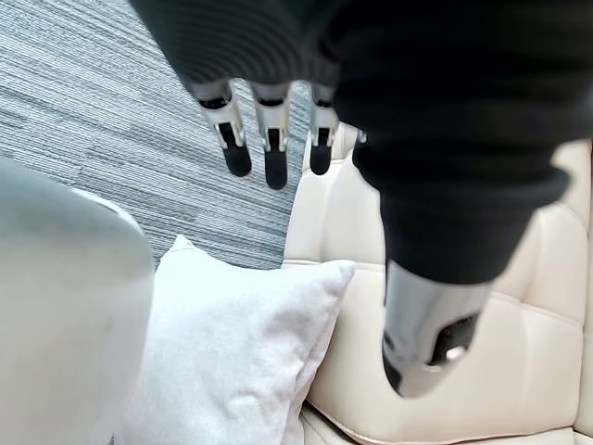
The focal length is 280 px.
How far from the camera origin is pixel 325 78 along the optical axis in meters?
0.07

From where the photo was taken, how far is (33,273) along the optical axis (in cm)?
13.5

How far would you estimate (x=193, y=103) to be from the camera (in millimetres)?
611

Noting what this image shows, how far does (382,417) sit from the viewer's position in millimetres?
317

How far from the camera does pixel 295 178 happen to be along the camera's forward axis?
71.5cm

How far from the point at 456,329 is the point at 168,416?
371 mm

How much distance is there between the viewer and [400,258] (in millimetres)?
72

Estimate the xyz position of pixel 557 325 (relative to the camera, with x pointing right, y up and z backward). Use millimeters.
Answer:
(423, -159, -471)

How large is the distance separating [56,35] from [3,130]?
0.642 feet

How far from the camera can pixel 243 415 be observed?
11.10 inches

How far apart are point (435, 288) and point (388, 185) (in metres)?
0.03

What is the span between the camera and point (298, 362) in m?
0.29

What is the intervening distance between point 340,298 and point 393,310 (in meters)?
0.23

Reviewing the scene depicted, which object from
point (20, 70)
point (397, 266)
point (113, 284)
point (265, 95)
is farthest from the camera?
point (20, 70)

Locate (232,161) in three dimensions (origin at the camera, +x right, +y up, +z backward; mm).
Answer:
(-44, 42, -172)

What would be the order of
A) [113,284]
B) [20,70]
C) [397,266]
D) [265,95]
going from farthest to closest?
[20,70], [113,284], [265,95], [397,266]

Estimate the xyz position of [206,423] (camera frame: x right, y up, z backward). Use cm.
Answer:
(-10.3, -20.1, -29.5)

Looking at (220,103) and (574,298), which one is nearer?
(220,103)

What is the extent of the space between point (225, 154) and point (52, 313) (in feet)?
0.40

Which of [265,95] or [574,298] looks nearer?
[265,95]

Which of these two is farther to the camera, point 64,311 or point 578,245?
point 578,245

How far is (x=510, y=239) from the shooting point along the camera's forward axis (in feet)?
0.20

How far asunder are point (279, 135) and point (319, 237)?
13.98 inches
